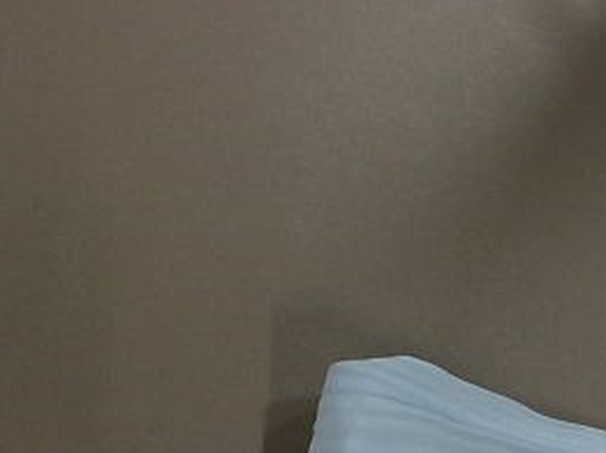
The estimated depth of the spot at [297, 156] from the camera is 12.9 in.
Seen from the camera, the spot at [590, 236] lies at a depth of 14.0 in.
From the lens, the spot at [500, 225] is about 13.5 in away.
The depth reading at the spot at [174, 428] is 11.1 in.
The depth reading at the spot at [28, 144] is 11.8 in.
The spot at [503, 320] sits 13.0 in from the camera.
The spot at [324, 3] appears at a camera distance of 13.9 in.
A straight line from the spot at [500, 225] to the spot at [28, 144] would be 5.8 in long.
